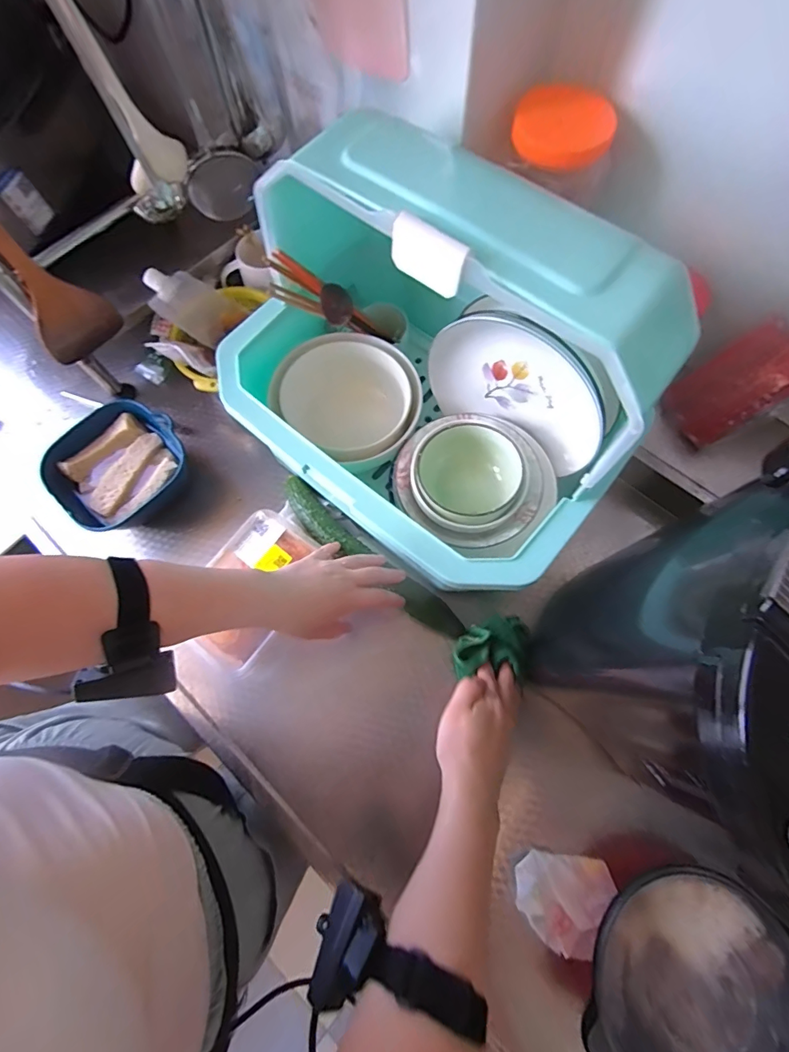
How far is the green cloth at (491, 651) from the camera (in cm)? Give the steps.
Opposite edges: (453, 649), (526, 649)
Physical size ≈ 8.1 cm
Size in pixels = 526 − 453 = 73 px
Focal length ≈ 440 px
Distance from the camera = focal length × physical size ÷ size in pixels = 440 × 8.1 ÷ 73 = 48.8 cm
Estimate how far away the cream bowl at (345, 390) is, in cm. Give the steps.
Opposite edges: (268, 398), (422, 398)
Physical size ≈ 18.7 cm
Size in pixels = 422 − 268 = 154 px
Distance from the camera = focal length × physical size ÷ size in pixels = 440 × 18.7 ÷ 154 = 53.4 cm
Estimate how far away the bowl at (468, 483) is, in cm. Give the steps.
Opposite edges: (410, 475), (526, 475)
Physical size ≈ 12.3 cm
Size in pixels = 526 − 410 = 116 px
Distance from the camera = focal length × physical size ÷ size in pixels = 440 × 12.3 ÷ 116 = 46.7 cm
